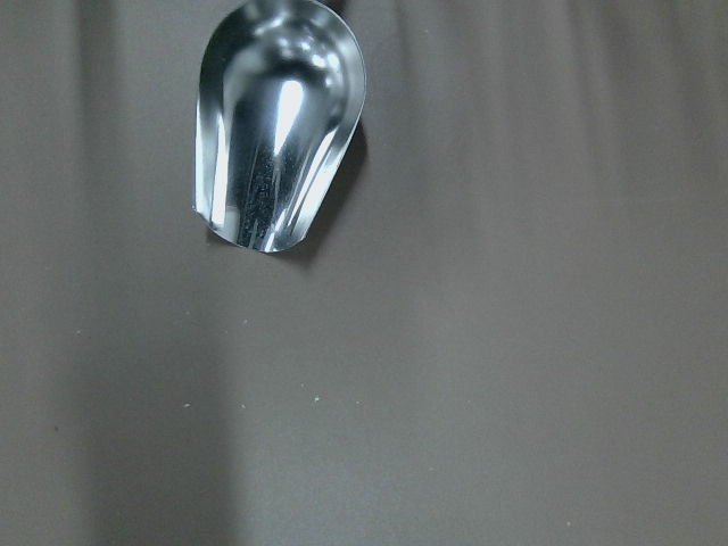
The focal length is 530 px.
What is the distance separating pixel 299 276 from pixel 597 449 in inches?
8.74

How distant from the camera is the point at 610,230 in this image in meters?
0.35

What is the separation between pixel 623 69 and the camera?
359 millimetres

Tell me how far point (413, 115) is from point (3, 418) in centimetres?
31.4

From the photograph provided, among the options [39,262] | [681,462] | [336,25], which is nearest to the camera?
[336,25]

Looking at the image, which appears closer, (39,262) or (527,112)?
(39,262)

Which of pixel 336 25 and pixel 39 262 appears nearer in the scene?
pixel 336 25

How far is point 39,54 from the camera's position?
331 millimetres

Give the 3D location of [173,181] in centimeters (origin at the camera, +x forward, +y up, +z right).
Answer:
(33.2, 5.7, -12.1)

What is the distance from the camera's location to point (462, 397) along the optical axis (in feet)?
1.10

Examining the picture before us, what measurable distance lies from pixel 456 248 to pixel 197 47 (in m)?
0.21

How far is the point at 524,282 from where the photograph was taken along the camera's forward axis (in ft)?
1.13

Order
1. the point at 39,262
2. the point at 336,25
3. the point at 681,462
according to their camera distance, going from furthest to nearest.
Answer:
the point at 681,462 > the point at 39,262 > the point at 336,25

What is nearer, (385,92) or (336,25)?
(336,25)

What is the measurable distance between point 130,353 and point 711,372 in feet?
1.23

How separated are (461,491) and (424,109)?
0.810 feet

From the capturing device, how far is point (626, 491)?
1.111 feet

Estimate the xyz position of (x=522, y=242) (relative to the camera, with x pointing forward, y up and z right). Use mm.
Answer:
(345, 19, 103)

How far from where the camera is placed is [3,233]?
1.055 ft

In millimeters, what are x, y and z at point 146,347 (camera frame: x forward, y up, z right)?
(323, -47, -135)

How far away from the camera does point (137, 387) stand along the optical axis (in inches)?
12.63

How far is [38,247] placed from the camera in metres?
0.32

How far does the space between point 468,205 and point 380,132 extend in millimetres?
74
